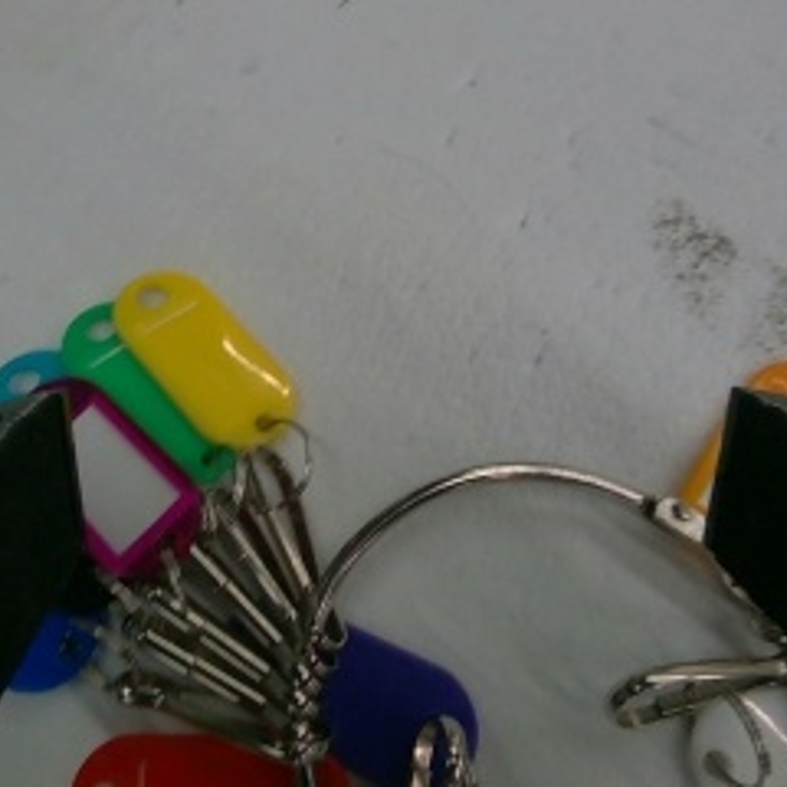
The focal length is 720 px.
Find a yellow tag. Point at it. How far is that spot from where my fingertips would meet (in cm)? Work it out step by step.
Where the fingertips would meet: at (374, 433), depth ≈ 11.2 cm
Yellow tag: at (214, 368), depth ≈ 14.3 cm
Forward = object depth − fingertip depth = 14.3 − 11.2 = 3.1 cm
Right of the fingertips ≈ -2.9 cm
Down from the fingertips ≈ -1.1 cm
Distance = √(forward² + right² + down²) = √(3.1² + (-2.9)² + (-1.1)²) = 4.4 cm
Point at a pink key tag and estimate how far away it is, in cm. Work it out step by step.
Position in the image: (142, 500)
Edges: (114, 405), (154, 568)
Size in pixels = √((154 − 114)² + (568 − 405)²) = 168 px
True size ≈ 3.1 cm
Distance from the camera = focal length × true size ÷ size in pixels = 720 × 3.1 ÷ 168 = 13.3 cm
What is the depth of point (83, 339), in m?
0.15
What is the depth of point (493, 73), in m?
0.17
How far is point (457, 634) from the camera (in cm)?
12.8
